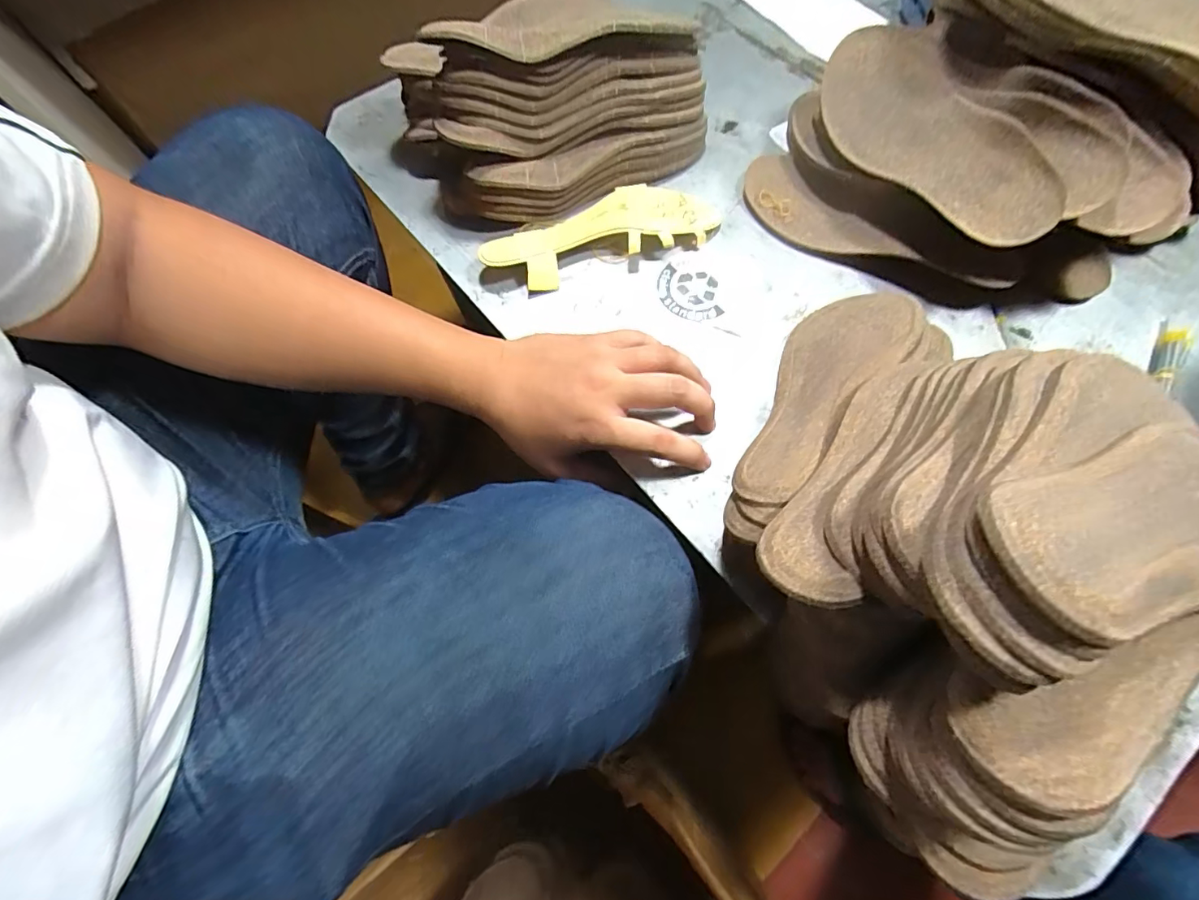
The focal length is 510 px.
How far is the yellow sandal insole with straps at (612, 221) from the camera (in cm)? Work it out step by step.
Endpoints: (489, 267), (702, 201)
Real size ~ 20.4 cm
Size in the image = sqrt((702 - 489)**2 + (267 - 201)**2) = 223 px
Distance from the camera = focal length * real size / size in the image = 510 * 20.4 / 223 = 46.7 cm
